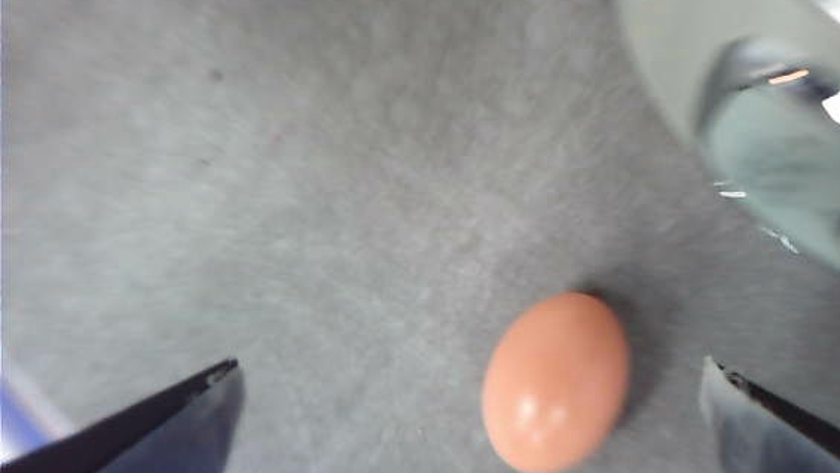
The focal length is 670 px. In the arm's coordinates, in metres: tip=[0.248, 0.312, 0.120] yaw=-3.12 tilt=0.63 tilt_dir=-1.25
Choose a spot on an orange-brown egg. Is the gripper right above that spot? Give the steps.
Orange-brown egg: at (558, 384)
Where the gripper would land: (536, 388)
Error right in the picture ≈ 0.006 m
Error up in the picture ≈ 0.002 m
Picture right, in the arm's axes = (cos(yaw), sin(yaw)) = (cos(-3.12), sin(-3.12)) = (-1.000, -0.022)
Picture up, in the arm's axes = (-sin(yaw), cos(yaw)) = (0.022, -1.000)
Move = error right · picture right + error up · picture up = 0.006 · (-1.000, -0.022) + 0.002 · (0.022, -1.000) = (-0.006, -0.002) m
Target = tip + move = (0.248, 0.312) + (-0.006, -0.002) = (0.242, 0.310) m
Distance to move = √((-0.006)² + (-0.002)²) = 0.006 m
Lined up (within 0.02 m)? 0.006 < 0.02, so yes
